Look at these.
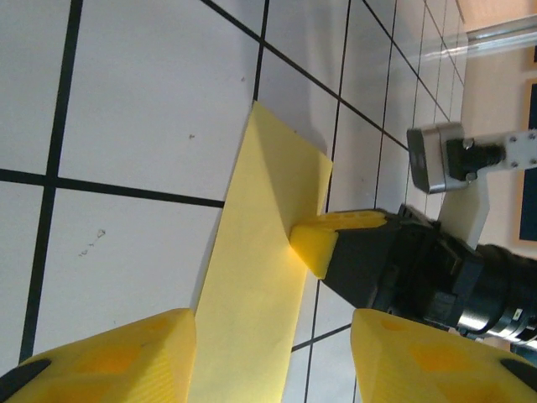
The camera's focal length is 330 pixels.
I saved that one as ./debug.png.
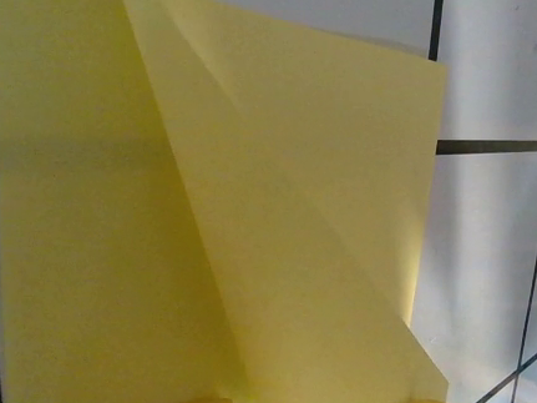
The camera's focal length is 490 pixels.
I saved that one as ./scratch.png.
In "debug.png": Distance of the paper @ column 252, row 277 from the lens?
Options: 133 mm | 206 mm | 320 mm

206 mm

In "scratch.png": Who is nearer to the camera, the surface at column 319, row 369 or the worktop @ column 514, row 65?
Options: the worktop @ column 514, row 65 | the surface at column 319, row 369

the surface at column 319, row 369

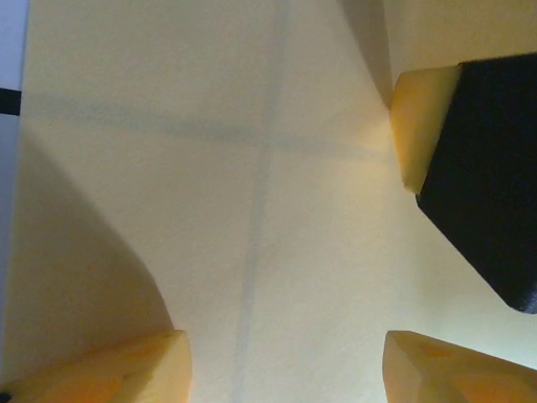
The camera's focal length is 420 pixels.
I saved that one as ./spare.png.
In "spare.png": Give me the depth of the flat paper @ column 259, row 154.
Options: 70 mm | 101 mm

101 mm

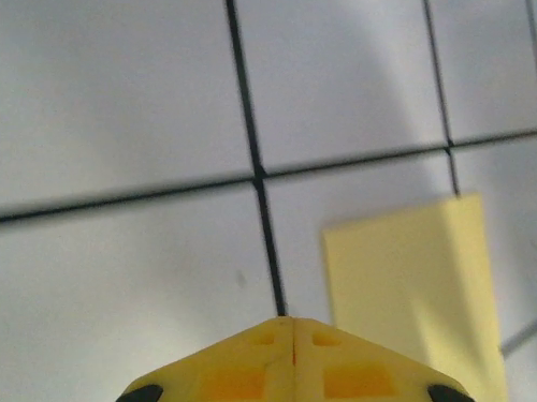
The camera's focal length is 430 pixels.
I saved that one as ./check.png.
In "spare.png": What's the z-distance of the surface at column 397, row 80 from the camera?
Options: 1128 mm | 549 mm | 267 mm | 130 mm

130 mm

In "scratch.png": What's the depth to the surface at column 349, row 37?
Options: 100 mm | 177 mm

100 mm

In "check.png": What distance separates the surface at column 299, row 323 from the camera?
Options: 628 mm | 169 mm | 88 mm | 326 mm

88 mm

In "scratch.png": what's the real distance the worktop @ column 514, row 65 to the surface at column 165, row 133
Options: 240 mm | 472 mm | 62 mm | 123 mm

123 mm

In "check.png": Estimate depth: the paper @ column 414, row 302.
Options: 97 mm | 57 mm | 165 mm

165 mm

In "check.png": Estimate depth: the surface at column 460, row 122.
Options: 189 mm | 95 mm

189 mm

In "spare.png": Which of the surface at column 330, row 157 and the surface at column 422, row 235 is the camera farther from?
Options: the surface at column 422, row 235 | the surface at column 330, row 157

the surface at column 422, row 235

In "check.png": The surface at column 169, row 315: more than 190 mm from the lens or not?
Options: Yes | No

No

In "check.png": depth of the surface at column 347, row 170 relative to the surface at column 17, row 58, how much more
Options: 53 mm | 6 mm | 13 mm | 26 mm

53 mm

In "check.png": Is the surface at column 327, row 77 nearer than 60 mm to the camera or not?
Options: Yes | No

No

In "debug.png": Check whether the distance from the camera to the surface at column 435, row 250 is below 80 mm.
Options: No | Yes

No

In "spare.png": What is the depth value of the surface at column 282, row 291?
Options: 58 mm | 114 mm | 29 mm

114 mm

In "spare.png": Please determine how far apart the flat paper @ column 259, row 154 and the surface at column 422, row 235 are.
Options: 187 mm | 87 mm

87 mm

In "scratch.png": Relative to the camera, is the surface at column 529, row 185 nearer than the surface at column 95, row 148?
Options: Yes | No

No

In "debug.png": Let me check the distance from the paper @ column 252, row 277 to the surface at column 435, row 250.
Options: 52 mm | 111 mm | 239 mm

111 mm

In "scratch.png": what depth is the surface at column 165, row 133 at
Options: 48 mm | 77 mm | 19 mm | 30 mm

77 mm

